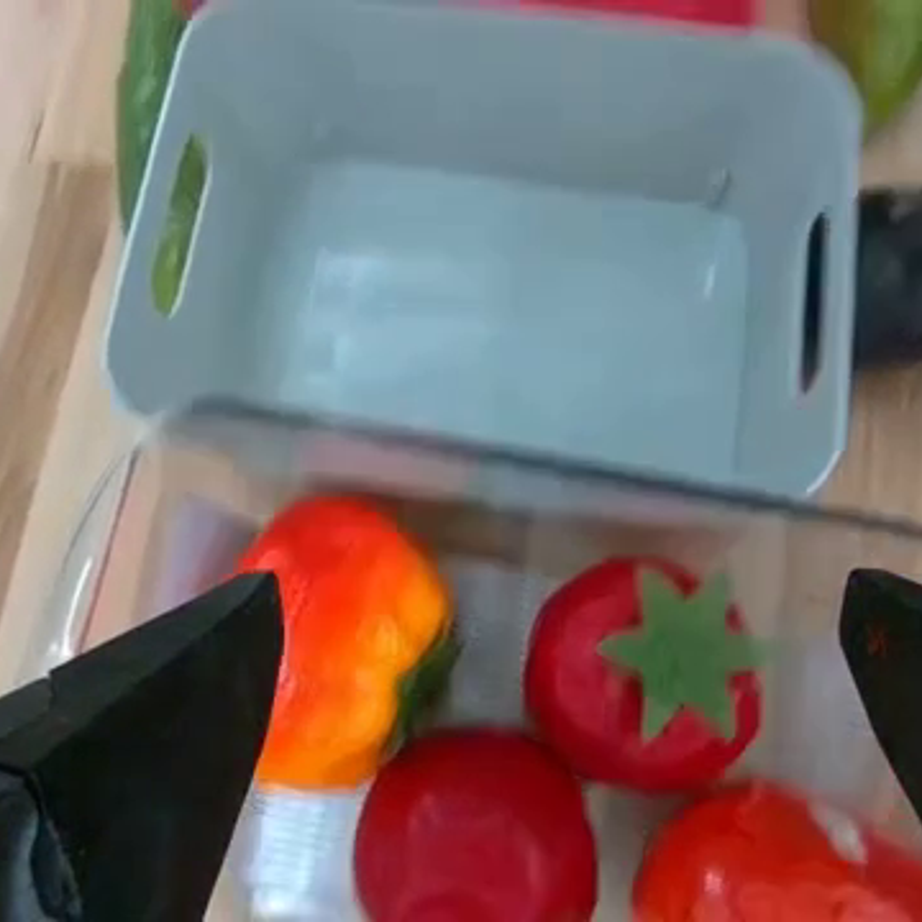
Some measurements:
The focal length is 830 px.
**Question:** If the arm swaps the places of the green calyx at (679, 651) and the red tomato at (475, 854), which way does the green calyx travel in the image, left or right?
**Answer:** left

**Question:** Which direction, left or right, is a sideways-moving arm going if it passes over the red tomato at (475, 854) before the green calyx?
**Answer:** right

